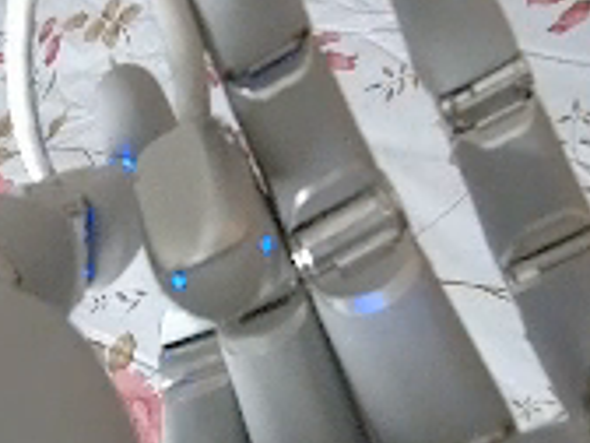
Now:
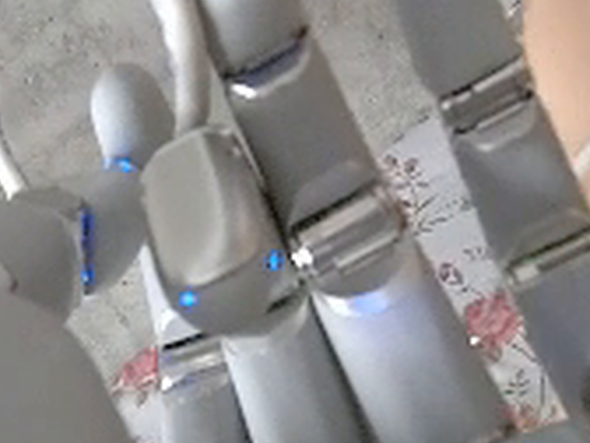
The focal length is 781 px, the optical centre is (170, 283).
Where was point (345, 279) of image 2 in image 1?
moved
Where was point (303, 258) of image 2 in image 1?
moved
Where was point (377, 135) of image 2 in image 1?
out of view
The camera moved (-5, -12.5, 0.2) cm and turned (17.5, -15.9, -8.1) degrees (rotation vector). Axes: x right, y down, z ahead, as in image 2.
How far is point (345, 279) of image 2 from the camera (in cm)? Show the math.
Same point in image 1: it moved, so can't triangulate
Depth ≈ 11.3 cm
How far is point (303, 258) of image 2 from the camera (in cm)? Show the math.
Same point in image 1: it moved, so can't triangulate
Depth ≈ 11.5 cm
